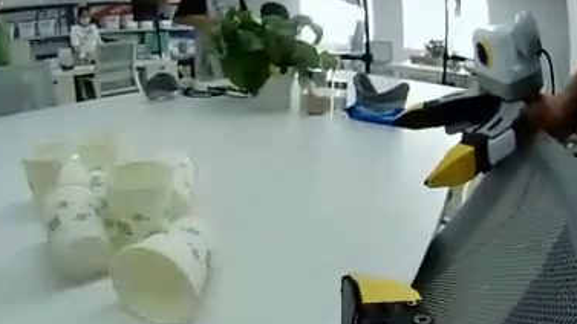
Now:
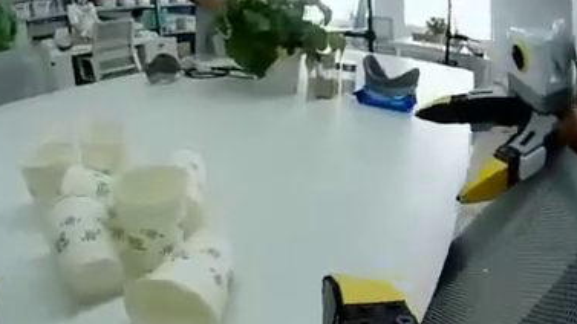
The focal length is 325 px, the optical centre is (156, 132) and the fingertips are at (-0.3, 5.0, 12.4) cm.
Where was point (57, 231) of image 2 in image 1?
[51, 214]
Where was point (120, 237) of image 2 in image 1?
[111, 226]
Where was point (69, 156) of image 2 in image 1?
[66, 154]
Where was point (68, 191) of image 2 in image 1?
[63, 183]
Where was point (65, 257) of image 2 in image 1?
[57, 237]
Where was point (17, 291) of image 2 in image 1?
[11, 271]
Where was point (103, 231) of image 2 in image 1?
[94, 215]
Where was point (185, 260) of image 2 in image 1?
[168, 237]
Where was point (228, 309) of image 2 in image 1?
[208, 286]
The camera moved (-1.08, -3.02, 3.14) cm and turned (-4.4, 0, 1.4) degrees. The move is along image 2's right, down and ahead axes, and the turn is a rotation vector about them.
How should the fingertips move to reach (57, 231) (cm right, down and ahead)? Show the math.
In image 1: (51, 214)
Lens distortion: small
With the camera's turn undone = (51, 214) rotated by (4.4, 0, -1.4) degrees = (54, 190)
Shift in y = 190 - 231 = -41 px
Pixels from centre = 190 - 132 = 58 px
Depth = (focal length * move down - pixels from centre * move ahead) / shift = (325 * (-3.02) - 58 * 3.14) / (-41) = (-981.5 - 182.12) / (-41) = -1163.62 / (-41) = 28.4 cm
Right of the camera: about -9.3 cm
Down from the camera: about 9.3 cm
Offset = (right, down, depth) - fingertips = (-9.3, 9.3, 28.4) - (-0.3, 5.0, 12.4) = (-9.0, 4.3, 16.0) cm
Would the fingertips close on that exact spot? no
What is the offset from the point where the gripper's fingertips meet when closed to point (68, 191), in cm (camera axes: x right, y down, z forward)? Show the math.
In image 1: (63, 183)
Lens distortion: small
With the camera's turn undone = (63, 183) rotated by (4.4, 0, -1.4) degrees = (65, 160)
Shift in y = 160 - 191 = -31 px
Pixels from centre = 160 - 132 = 28 px
Depth = (focal length * move down - pixels from centre * move ahead) / shift = (325 * (-3.02) - 28 * 3.14) / (-31) = (-981.5 - 87.92) / (-31) = -1069.42 / (-31) = 34.5 cm
Right of the camera: about -9.8 cm
Down from the camera: about 6.6 cm
Offset = (right, down, depth) - fingertips = (-9.8, 6.6, 34.5) - (-0.3, 5.0, 12.4) = (-9.5, 1.6, 22.1) cm
Would the fingertips close on that exact spot? no
